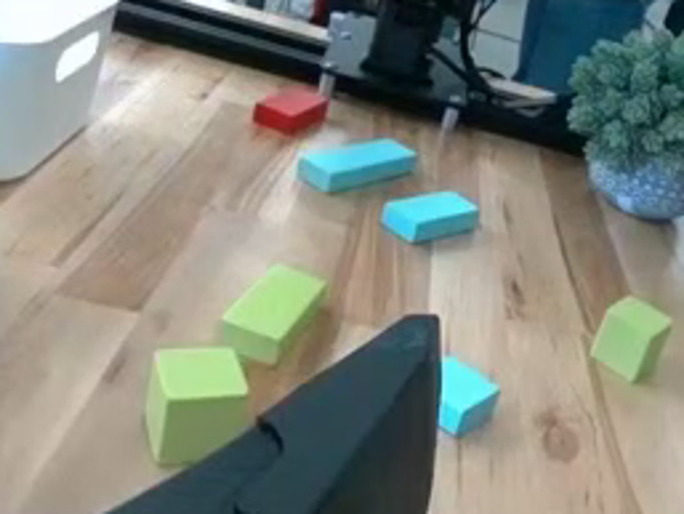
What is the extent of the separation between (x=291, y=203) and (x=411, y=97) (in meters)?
0.237

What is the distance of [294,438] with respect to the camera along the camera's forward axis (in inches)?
2.93

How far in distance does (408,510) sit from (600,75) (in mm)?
588

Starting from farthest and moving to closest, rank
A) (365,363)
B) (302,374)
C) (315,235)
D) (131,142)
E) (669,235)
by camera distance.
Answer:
1. (669,235)
2. (131,142)
3. (315,235)
4. (302,374)
5. (365,363)

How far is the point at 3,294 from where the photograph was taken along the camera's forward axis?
1.362 feet

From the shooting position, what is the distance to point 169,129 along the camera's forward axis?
0.608m

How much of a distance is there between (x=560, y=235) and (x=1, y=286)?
349 millimetres

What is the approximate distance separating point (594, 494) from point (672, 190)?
33.0 centimetres

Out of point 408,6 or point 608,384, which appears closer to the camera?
point 608,384

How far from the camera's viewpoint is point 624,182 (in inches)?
25.07

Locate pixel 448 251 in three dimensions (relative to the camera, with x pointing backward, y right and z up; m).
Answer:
(-0.537, 0.067, 0.003)

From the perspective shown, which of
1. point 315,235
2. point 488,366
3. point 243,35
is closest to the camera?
point 488,366

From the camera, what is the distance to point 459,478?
14.26 inches

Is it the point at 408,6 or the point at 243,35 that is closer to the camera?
the point at 408,6

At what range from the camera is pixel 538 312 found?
49.5 cm

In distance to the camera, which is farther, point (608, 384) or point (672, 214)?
point (672, 214)

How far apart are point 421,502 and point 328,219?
452 mm

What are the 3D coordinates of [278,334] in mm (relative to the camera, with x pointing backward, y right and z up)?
(-404, -26, -34)

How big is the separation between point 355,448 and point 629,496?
1.102ft

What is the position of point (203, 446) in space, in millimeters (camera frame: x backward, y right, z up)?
(-344, -49, -70)

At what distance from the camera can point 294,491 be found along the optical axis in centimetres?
6.6

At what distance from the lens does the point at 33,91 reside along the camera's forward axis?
48.6cm

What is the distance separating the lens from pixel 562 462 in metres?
0.382
